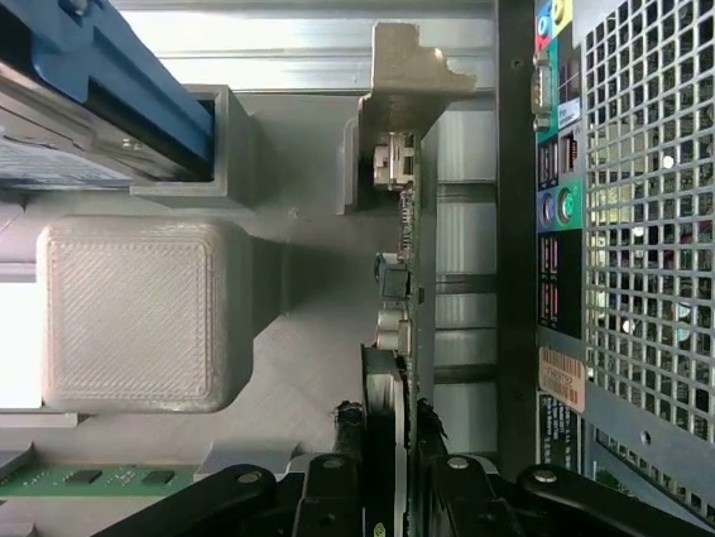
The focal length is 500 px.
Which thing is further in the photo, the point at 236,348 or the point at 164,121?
the point at 164,121

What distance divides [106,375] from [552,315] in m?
0.161

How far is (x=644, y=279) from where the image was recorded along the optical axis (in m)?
0.131

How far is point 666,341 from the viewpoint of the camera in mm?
122

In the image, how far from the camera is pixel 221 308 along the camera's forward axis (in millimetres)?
72

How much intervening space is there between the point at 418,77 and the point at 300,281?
13.2 centimetres

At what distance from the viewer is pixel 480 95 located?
21.5cm

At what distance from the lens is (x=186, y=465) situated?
0.688 ft

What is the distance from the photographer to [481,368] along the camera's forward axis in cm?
21.8

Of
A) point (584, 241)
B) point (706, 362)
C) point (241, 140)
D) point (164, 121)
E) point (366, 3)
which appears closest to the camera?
point (706, 362)

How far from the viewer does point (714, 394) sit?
105mm

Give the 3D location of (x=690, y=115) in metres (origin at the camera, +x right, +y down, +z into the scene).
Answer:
(0.076, -0.035, 0.112)

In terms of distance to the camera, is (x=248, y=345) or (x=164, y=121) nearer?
(x=248, y=345)

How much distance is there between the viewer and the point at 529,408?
0.204 m

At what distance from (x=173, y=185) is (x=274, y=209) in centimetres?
4.8

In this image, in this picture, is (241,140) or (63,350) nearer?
(63,350)

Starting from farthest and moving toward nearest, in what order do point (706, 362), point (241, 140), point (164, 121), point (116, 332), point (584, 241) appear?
1. point (241, 140)
2. point (584, 241)
3. point (164, 121)
4. point (706, 362)
5. point (116, 332)

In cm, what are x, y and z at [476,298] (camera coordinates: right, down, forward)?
(5.2, 1.3, 21.8)

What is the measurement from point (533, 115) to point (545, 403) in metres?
0.117

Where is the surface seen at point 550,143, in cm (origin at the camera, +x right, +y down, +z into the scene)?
(7.3, -4.7, 18.7)

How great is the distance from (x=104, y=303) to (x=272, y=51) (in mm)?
175

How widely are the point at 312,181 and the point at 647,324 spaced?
0.136 m

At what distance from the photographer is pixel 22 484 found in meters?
0.190
